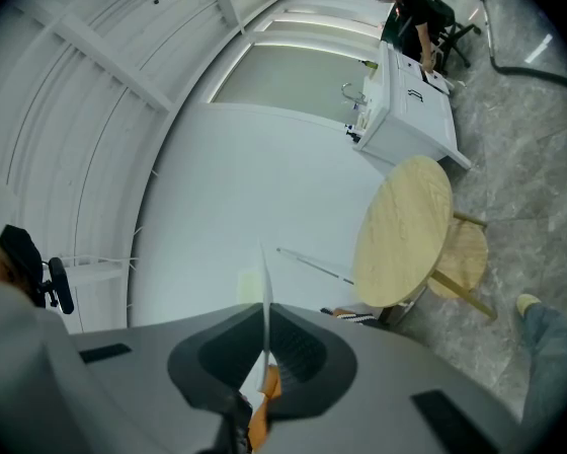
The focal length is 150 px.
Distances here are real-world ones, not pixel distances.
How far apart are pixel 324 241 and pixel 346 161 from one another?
68.0cm

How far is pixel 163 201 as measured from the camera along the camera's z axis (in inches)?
52.37

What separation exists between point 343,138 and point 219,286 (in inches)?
66.56

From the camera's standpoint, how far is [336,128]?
118.5cm

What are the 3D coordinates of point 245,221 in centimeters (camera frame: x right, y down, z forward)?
(-31.2, -4.7, 123.5)

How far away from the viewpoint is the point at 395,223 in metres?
0.499

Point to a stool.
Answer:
(464, 258)

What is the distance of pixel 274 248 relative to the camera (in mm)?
1205

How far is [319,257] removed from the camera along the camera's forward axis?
117.1cm

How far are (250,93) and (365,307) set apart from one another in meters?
2.421

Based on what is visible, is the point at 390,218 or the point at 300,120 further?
the point at 300,120

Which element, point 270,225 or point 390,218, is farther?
point 270,225

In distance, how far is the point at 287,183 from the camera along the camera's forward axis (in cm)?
121.2

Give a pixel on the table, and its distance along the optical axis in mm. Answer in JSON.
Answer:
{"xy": [405, 231], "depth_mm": 426}

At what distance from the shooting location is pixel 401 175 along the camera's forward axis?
526mm

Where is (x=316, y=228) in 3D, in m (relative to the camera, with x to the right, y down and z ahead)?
(0.256, 0.011, 1.181)

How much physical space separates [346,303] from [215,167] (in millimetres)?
1645

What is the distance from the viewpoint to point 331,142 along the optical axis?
3.894ft

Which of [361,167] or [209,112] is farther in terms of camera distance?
[209,112]
